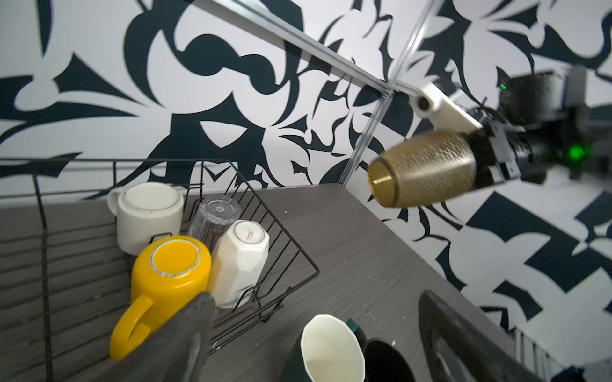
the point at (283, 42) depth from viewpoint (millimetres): 527
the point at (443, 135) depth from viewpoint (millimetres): 205
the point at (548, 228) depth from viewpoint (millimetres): 600
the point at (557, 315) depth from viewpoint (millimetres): 589
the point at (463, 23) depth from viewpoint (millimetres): 728
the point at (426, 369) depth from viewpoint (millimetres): 419
